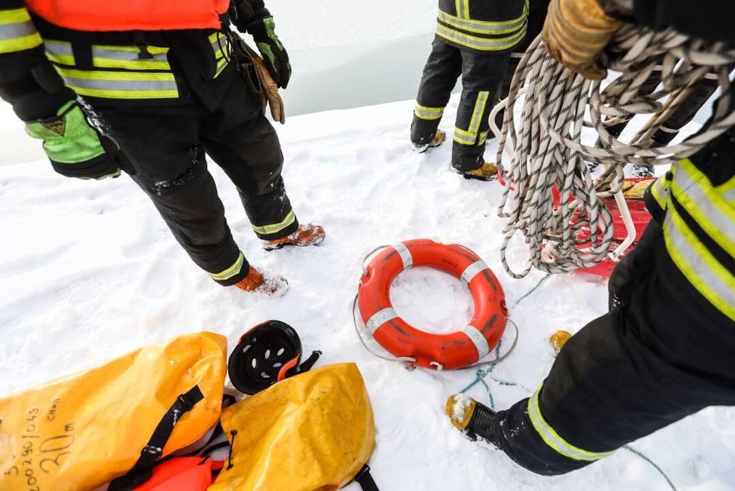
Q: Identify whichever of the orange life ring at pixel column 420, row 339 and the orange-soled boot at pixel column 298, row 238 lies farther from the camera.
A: Looks like the orange-soled boot.
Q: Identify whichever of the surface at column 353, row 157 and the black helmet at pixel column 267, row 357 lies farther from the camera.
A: Looks like the surface at column 353, row 157.
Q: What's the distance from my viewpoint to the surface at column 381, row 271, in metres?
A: 1.953 m, roughly.
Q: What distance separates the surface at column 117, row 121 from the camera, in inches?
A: Somewhere near 52.8 in.
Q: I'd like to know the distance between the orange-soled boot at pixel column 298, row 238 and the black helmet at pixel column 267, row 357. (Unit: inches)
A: 26.3 in
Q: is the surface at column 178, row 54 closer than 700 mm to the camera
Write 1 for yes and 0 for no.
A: 0
